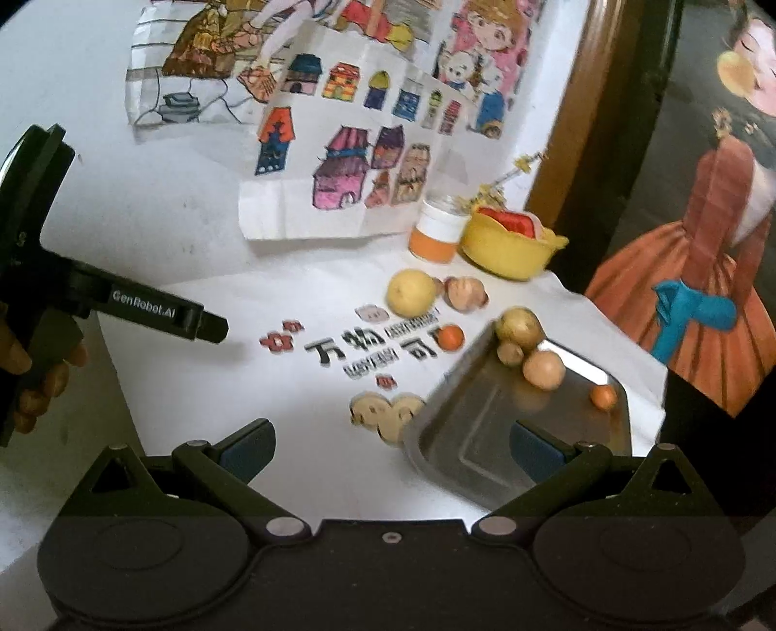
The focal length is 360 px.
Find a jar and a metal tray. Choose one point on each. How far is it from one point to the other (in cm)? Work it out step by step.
Jar: at (435, 237), depth ≈ 56.5 cm
Metal tray: at (456, 441), depth ≈ 28.7 cm
Difference in the image plane ≈ 24.4 cm
Depth difference = 56.5 − 28.7 = 27.8 cm
Distance = √(difference in the image plane² + depth difference²) = √(24.4² + 27.8²) = 37.0 cm
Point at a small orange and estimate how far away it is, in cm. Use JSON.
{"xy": [451, 336], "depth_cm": 38.5}
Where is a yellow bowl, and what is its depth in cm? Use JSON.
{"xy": [510, 255], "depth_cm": 57.9}
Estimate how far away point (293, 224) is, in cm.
41.4
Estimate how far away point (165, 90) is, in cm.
22.3
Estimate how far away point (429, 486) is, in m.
0.242
